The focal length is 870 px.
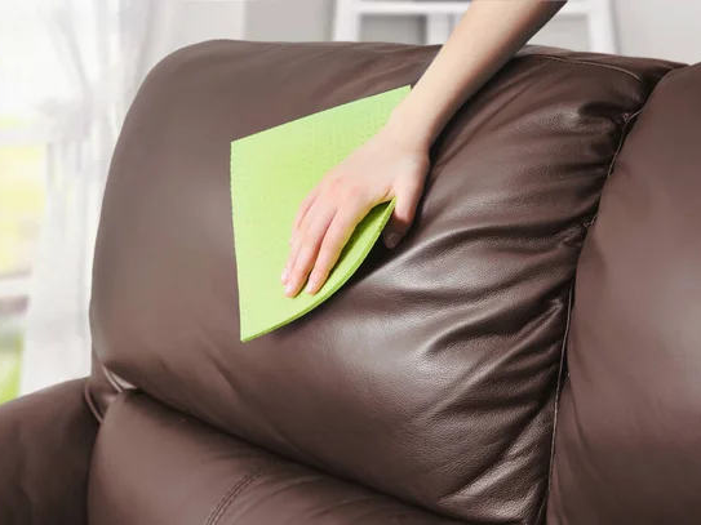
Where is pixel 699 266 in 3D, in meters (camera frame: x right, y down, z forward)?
(0.26, 0.00, 0.66)

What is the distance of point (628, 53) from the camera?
76.1 inches

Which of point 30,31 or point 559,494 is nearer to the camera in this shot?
point 559,494

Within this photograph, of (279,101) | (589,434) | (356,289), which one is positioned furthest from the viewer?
(279,101)

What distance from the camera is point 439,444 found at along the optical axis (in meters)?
0.79

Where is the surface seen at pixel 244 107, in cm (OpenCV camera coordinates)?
(-12, -18, 101)

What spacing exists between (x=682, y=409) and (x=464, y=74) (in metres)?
0.38

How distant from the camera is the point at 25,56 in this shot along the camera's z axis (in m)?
1.45

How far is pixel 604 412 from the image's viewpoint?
70 centimetres

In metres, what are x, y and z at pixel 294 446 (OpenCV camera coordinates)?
(-0.06, 0.19, 0.91)

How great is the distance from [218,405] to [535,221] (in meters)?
0.41

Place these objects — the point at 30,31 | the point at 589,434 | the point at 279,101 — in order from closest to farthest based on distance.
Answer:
the point at 589,434 → the point at 279,101 → the point at 30,31

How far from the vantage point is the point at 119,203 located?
1106 millimetres

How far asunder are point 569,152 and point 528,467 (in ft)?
0.93

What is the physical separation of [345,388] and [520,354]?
0.17 metres

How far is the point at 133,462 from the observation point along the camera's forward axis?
40.0 inches

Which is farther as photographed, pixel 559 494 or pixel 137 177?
pixel 137 177

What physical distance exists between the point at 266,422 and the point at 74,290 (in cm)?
81

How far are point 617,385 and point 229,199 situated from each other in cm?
47

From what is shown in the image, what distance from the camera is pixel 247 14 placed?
180cm

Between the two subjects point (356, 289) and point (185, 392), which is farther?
point (185, 392)

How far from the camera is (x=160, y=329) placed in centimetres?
101

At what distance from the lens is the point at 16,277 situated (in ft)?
5.41
